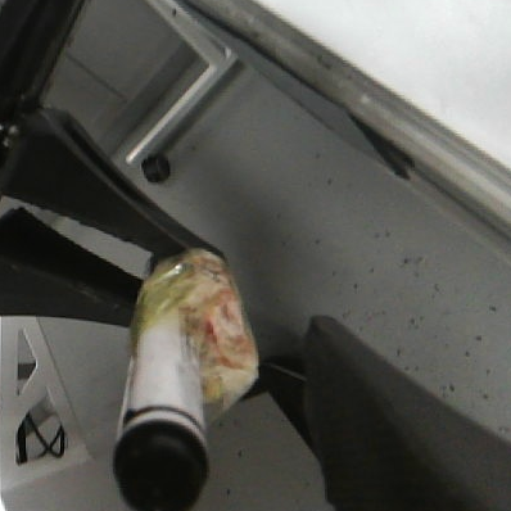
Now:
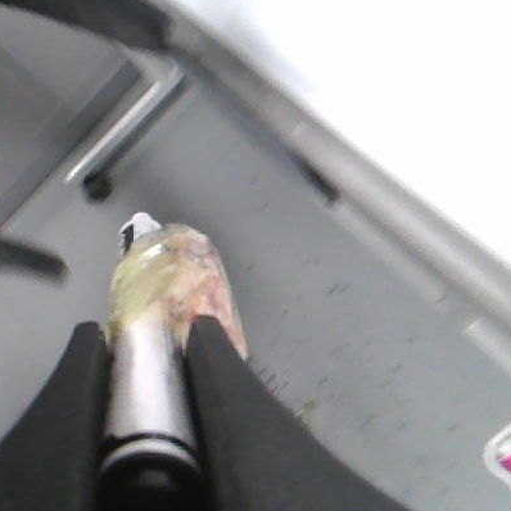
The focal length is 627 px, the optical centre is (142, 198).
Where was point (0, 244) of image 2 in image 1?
moved
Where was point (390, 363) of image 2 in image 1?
[471, 335]
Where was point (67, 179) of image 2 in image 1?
[128, 159]
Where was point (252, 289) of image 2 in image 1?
[321, 263]
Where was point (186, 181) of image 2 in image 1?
[248, 157]
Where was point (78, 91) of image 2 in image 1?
[135, 73]
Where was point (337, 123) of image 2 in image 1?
[406, 91]
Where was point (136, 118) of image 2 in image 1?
[194, 97]
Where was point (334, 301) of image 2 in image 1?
[408, 272]
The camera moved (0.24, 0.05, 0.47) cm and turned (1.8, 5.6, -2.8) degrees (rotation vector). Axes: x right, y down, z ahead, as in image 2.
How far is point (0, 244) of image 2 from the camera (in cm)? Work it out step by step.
Match in image 1: it moved, so can't triangulate
Depth ≈ 17.1 cm
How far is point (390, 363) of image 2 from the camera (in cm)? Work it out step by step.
Match in image 1: (471, 335)
Lens distortion: small
Without the rotation = (471, 335) rotated by (-1.8, -5.6, 2.8) degrees = (391, 363)
Disparity in x = 391 − 390 = 1 px, too small to triangulate
Depth ≈ 103.8 cm
